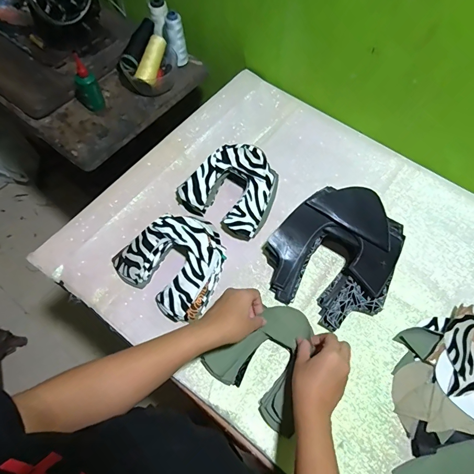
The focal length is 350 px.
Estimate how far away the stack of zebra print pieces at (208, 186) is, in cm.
64.7
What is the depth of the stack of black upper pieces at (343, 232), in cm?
55.9
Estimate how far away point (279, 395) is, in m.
0.51
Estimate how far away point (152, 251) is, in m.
0.57
